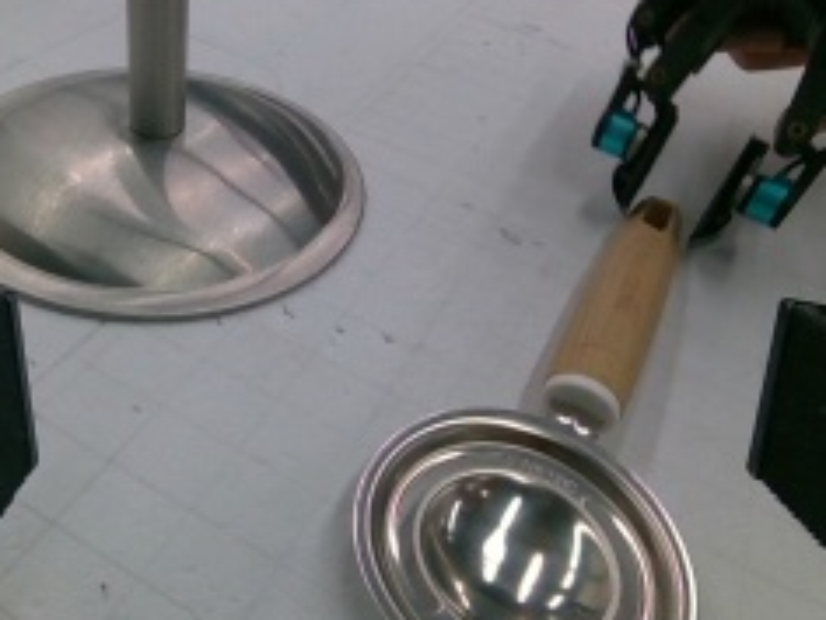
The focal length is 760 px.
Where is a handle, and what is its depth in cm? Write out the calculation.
Pixel: (600, 355)
Edge pixels: (579, 298), (655, 327)
Span in the image = √((655 − 579)² + (327 − 298)²) = 81 px
True span ≈ 2.3 cm
Depth = focal length × true span ÷ span in the image = 760 × 2.3 ÷ 81 = 21.6 cm
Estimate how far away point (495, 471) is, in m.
0.19
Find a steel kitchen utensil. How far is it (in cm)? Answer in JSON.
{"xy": [523, 562], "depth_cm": 17.2}
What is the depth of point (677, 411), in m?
0.22
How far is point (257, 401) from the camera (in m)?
0.20
